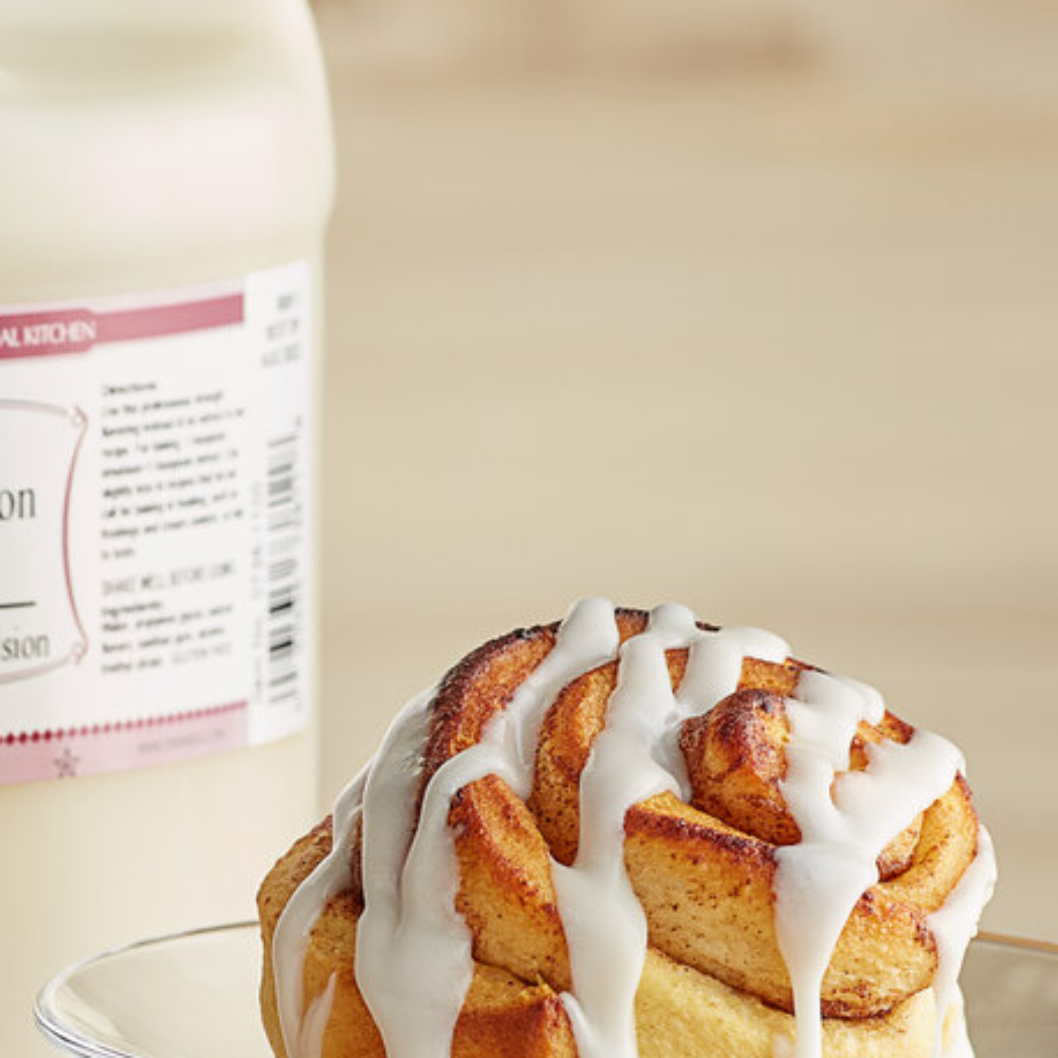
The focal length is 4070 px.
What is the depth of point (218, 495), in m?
0.642
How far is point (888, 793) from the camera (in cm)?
56.1
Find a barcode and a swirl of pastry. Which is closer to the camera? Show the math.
Barcode: pixel (282, 571), depth ~ 66.2 cm
Swirl of pastry: pixel (634, 892), depth ~ 55.0 cm
Comparison: 55.0 < 66.2
Closer: swirl of pastry
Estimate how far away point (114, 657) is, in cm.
63.2
